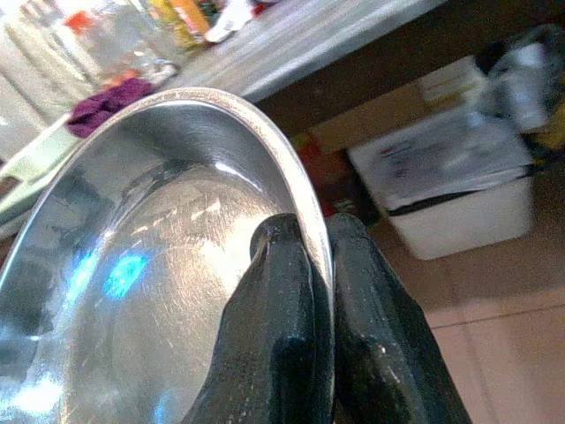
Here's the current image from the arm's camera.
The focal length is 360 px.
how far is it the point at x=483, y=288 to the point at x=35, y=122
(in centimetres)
147.7 centimetres.
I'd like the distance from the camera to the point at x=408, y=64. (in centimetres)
39.9 centimetres.
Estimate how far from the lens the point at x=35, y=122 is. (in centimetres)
122.6 centimetres.
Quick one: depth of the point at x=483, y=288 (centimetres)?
84.2 centimetres.
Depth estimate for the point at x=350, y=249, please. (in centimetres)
7.6 centimetres.
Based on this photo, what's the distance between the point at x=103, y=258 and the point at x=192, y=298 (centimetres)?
6.2 centimetres.
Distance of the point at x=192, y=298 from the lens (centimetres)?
13.6 centimetres.
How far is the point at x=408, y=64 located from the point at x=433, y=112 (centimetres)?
57.6 centimetres.
